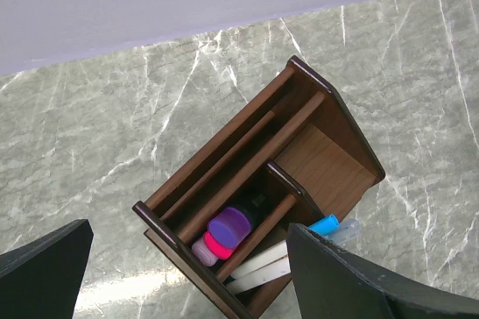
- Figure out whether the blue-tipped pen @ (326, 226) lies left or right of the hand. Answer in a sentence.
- In this image, the blue-tipped pen @ (326, 226) sits on the gripper's right.
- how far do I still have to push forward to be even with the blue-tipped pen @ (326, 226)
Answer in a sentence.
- The remaining forward travel before the fingers are even with the blue-tipped pen @ (326, 226) is 0.071m.
